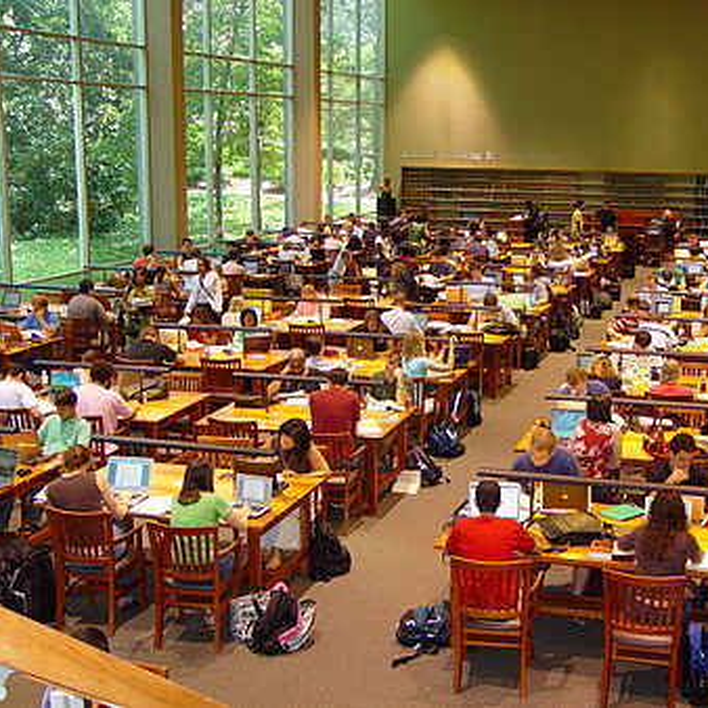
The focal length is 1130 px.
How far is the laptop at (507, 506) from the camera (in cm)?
677.3
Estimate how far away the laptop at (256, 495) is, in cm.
710.9
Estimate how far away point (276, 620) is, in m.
6.740
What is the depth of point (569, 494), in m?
7.059
